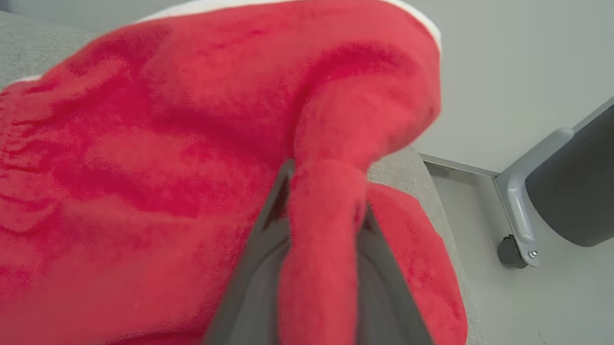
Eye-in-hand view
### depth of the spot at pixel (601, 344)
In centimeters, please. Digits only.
83.1

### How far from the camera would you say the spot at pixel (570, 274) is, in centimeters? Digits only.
91.6

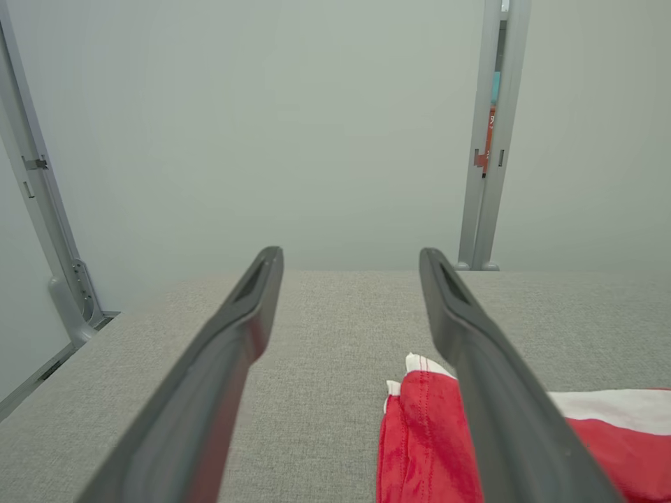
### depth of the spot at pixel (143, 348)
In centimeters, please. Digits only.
36.8

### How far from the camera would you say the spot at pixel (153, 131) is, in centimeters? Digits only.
73.3

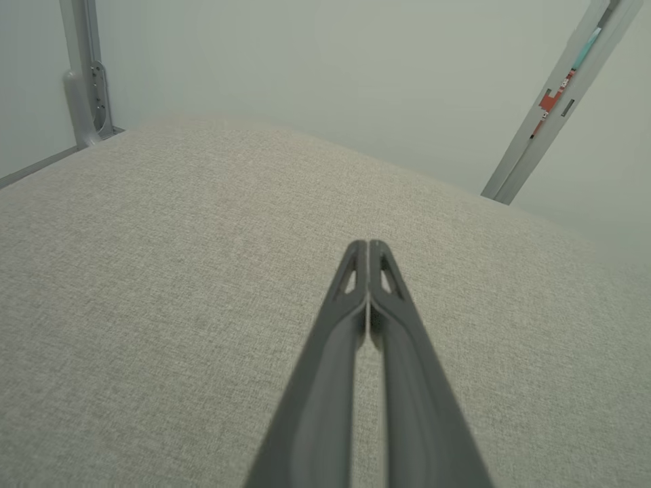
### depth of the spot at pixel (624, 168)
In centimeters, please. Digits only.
63.2

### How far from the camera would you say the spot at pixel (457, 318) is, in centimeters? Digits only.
25.0

